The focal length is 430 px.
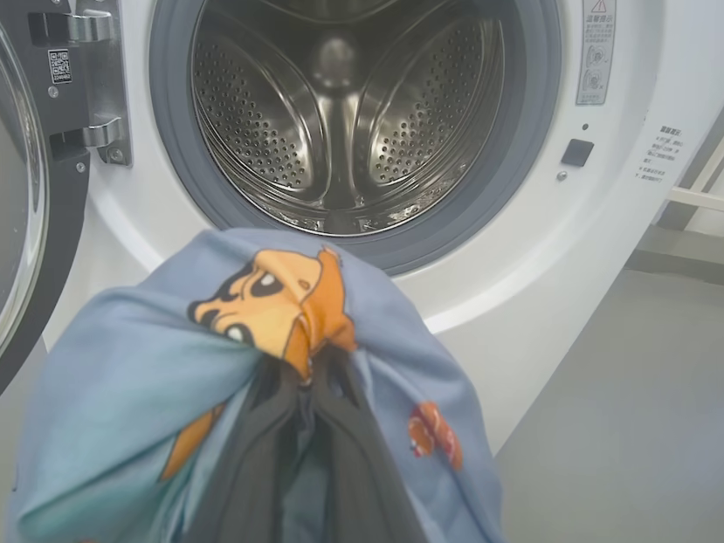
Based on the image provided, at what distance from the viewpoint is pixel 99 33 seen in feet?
0.93

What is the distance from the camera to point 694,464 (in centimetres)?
75.1

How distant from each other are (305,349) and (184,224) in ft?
1.17

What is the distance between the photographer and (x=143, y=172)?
363 mm

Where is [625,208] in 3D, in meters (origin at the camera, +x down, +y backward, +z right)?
(-0.059, -0.418, 0.243)

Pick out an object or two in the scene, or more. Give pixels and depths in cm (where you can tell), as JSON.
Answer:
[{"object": "washing machine", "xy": [527, 249], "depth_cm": 45.3}, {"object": "clothes", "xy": [134, 372]}]

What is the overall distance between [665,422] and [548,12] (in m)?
0.79

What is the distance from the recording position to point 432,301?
0.48 metres

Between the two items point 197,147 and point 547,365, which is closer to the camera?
point 197,147

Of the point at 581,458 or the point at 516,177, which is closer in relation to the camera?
the point at 516,177

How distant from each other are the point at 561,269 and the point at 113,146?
438mm

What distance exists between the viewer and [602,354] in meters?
0.95

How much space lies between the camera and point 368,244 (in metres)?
0.46

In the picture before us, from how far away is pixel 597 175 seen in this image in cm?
41.2

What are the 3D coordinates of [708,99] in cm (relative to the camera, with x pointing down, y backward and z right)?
(-14.1, -36.6, 28.4)

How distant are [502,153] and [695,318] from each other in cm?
110.3

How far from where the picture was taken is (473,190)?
42.7 centimetres

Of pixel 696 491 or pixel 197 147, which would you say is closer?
pixel 197 147
